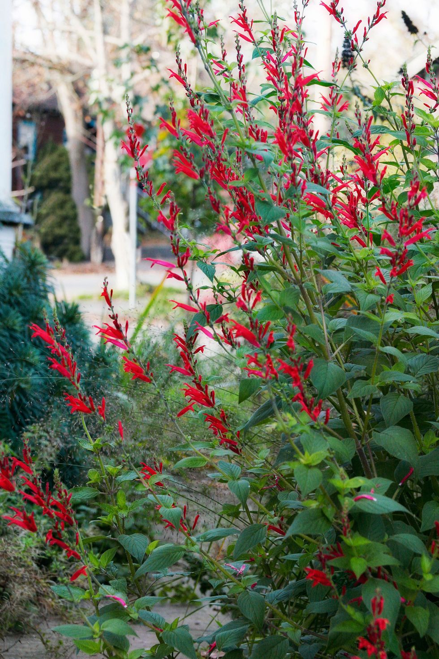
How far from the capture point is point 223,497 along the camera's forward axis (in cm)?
252

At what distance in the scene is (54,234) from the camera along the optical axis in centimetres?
2205

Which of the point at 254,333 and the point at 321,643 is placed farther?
the point at 321,643

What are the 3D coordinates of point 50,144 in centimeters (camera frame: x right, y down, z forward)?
(-577, -632, 2286)

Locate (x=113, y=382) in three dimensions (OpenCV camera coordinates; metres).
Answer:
(-0.44, 0.22, 2.76)

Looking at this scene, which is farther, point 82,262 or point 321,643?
point 82,262

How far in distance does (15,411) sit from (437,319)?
2216mm

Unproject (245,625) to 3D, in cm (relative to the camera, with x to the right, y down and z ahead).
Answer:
(6, 66, 150)

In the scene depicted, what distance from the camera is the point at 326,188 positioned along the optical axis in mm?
1407

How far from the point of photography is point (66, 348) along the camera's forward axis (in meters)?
1.41

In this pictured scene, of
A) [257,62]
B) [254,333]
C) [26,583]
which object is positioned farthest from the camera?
[257,62]

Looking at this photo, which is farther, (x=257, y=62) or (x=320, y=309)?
(x=257, y=62)

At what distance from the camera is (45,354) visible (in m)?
3.30

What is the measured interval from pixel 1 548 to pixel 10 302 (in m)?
1.60

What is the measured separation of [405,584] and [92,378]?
5.30 ft

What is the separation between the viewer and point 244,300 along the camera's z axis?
1149 millimetres

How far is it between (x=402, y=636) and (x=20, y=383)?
214cm

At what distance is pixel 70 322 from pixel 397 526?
8.49 feet

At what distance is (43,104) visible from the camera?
70.9 feet

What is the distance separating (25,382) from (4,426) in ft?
0.81

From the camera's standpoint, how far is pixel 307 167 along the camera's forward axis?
54.0 inches

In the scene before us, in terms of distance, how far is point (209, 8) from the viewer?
10781mm

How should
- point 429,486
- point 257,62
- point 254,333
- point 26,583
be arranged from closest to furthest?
point 254,333 < point 429,486 < point 26,583 < point 257,62
